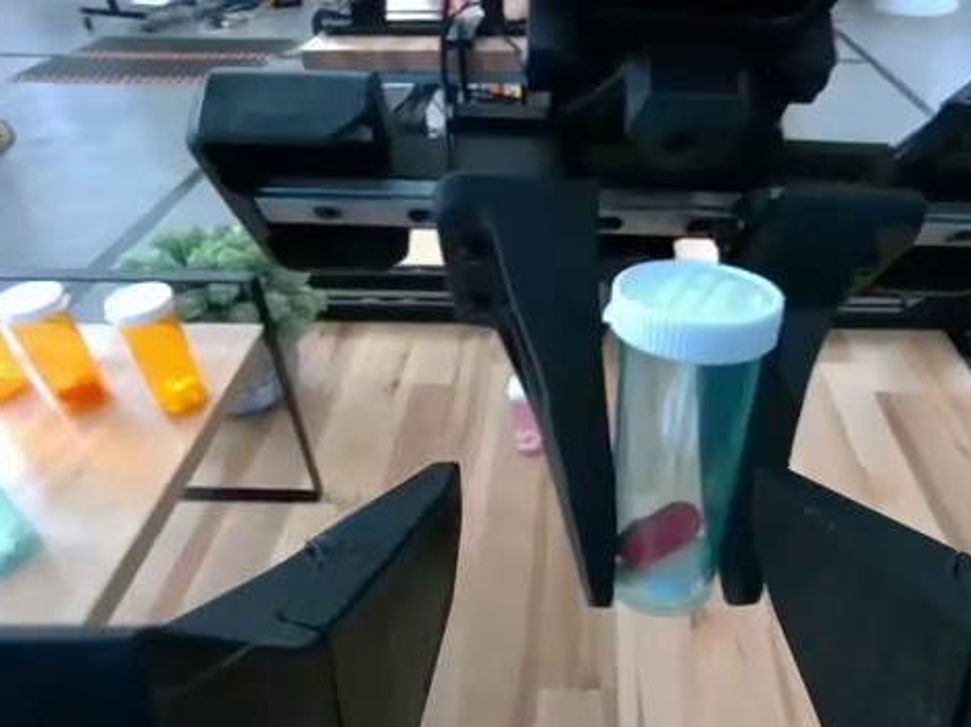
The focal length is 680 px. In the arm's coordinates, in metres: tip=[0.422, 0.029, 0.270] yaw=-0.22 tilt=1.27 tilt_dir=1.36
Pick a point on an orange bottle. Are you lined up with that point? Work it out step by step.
Orange bottle: pixel (140, 303)
Going straight down, the gripper lands at: (619, 528)
Gap right in the picture ≈ -0.196 m
Gap up in the picture ≈ 0.177 m
Picture right, in the arm's axes = (cos(yaw), sin(yaw)) = (cos(-0.22), sin(-0.22)) = (0.976, -0.218)
Picture up, in the arm's axes = (-sin(yaw), cos(yaw)) = (0.218, 0.976)
Move = gap right × picture right + gap up × picture up = -0.196 × (0.976, -0.218) + 0.177 × (0.218, 0.976) = (-0.153, 0.215) m
New position = tip + move = (0.422, 0.029) + (-0.153, 0.215) = (0.269, 0.244) m
Length of the move = √((-0.153)² + 0.215²) = 0.264 m
Lined up (within 0.02 m)? 0.264 ≥ 0.02, so no
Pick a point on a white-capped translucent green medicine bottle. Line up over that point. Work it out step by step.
White-capped translucent green medicine bottle: pixel (694, 311)
Going straight down, the gripper lands at: (619, 528)
Gap right in the picture ≈ 0.010 m
Gap up in the picture ≈ 0.008 m
Picture right, in the arm's axes = (cos(yaw), sin(yaw)) = (cos(-0.22), sin(-0.22)) = (0.976, -0.218)
Picture up, in the arm's axes = (-sin(yaw), cos(yaw)) = (0.218, 0.976)
Move = gap right × picture right + gap up × picture up = 0.010 × (0.976, -0.218) + 0.008 × (0.218, 0.976) = (0.012, 0.006) m
New position = tip + move = (0.422, 0.029) + (0.012, 0.006) = (0.434, 0.035) m
Length of the move = √(0.012² + 0.006²) = 0.013 m
Lined up before moving (within 0.02 m)? 0.013 < 0.02, so yes
